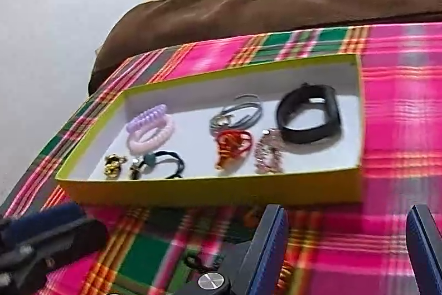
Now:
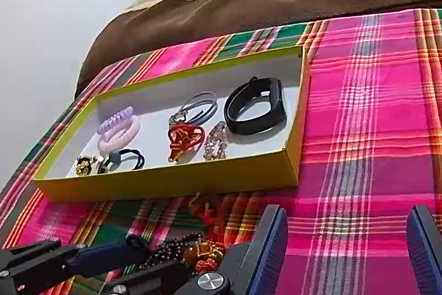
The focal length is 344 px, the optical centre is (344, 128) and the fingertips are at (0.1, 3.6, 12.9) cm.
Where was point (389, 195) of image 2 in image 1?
out of view
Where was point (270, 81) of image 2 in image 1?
[323, 88]
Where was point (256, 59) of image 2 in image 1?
[307, 64]
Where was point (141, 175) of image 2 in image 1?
[190, 183]
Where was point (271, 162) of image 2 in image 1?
[339, 177]
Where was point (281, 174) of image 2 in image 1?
[343, 189]
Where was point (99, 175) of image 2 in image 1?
[139, 180]
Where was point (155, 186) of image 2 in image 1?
[203, 195]
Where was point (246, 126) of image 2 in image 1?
[301, 135]
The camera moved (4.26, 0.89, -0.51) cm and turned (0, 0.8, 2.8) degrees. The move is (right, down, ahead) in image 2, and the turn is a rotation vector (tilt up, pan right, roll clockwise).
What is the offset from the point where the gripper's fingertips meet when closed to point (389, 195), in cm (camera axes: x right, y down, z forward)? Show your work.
Same point in image 1: out of view, so can't triangulate
Depth ≈ 20.7 cm
Right of the camera = (x − centre x) × depth / focal length = (389 − 344) × 20.7 / 344 = 2.7 cm
Down from the camera = (y − centre y) × depth / focal length = (195 − 128) × 20.7 / 344 = 4.0 cm
Offset = (right, down, depth) − fingertips = (2.7, 4.0, 20.7) − (0.1, 3.6, 12.9) = (2.6, 0.4, 7.8) cm
Between the fingers? no
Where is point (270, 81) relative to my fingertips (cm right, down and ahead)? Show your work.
Same point in image 1: (323, 88)
Lens distortion: small
Without the rotation = (323, 88) rotated by (0, -0.8, -2.8) degrees = (316, 89)
Disparity in x = 316 − 270 = 46 px
Pixels from centre = 316 − 344 = -28 px
Depth = (focal length × move right − pixels from centre × move ahead) / disparity = (344 × 4.26 − (-28) × (-0.51)) / 46 = (1465.44 − 14.28) / 46 = 1451.16 / 46 = 31.5 cm
Right of the camera ≈ -6.9 cm
Down from the camera ≈ -4.5 cm
Offset = (right, down, depth) − fingertips = (-6.9, -4.5, 31.5) − (0.1, 3.6, 12.9) = (-7.0, -8.1, 18.6) cm
Between the fingers? no
